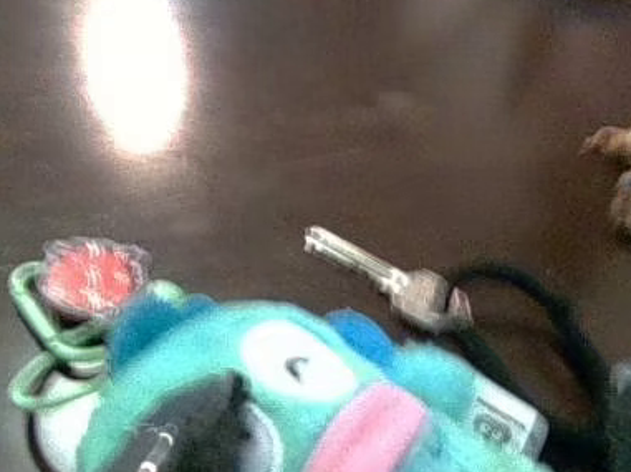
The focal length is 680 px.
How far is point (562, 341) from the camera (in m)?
0.178
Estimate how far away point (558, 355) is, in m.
0.175
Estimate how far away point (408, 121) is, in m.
0.237
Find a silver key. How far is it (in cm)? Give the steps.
Position in the image: (423, 300)
Edge pixels: (324, 228), (462, 326)
Size in the image = sqrt((462 - 324)**2 + (326 - 228)**2) = 169 px
Physical size ~ 4.9 cm
Distance from the camera = focal length * physical size / size in the image = 680 * 4.9 / 169 = 19.7 cm
